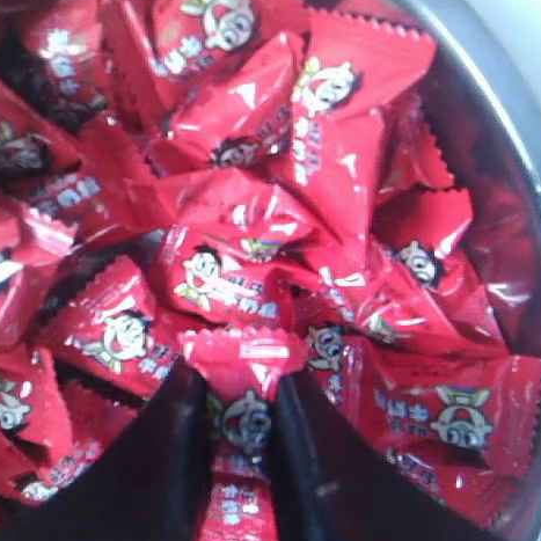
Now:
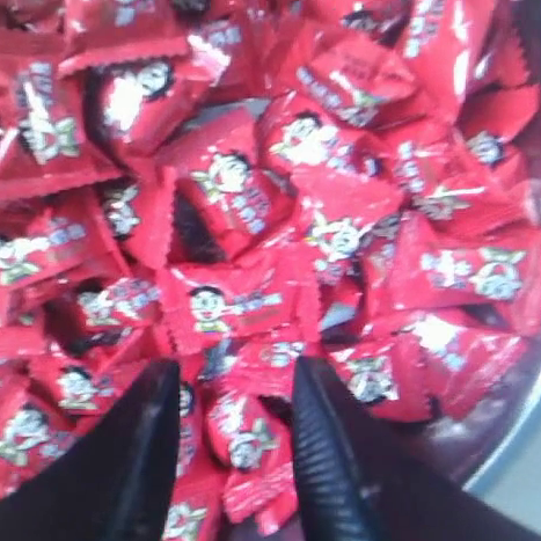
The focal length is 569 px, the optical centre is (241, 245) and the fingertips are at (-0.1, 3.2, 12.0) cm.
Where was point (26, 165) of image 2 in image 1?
out of view
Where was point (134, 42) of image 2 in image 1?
out of view
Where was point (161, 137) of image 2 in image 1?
[21, 326]
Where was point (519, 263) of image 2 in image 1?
[485, 405]
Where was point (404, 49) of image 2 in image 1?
[293, 174]
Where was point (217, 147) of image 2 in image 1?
[103, 311]
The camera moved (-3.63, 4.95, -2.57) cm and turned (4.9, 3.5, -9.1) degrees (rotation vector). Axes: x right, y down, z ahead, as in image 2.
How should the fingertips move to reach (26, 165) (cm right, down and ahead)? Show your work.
In image 1: out of view, so can't triangulate
Depth by eye ≈ 13.4 cm
Right of the camera = (x - centre x) * depth / focal length = (26 - 241) * 13.4 / 569 = -5.1 cm
Down from the camera = (y - centre y) * depth / focal length = (165 - 245) * 13.4 / 569 = -1.9 cm
Offset = (right, down, depth) - fingertips = (-5.1, -1.9, 13.4) - (-0.1, 3.2, 12.0) = (-5.0, -5.1, 1.4) cm
Between the fingers? no
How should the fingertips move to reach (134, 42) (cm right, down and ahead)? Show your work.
In image 1: out of view, so can't triangulate
Depth by eye ≈ 13.4 cm
Right of the camera = (x - centre x) * depth / focal length = (134 - 241) * 13.4 / 569 = -2.5 cm
Down from the camera = (y - centre y) * depth / focal length = (42 - 245) * 13.4 / 569 = -4.8 cm
Offset = (right, down, depth) - fingertips = (-2.5, -4.8, 13.4) - (-0.1, 3.2, 12.0) = (-2.4, -8.0, 1.4) cm
Between the fingers? no
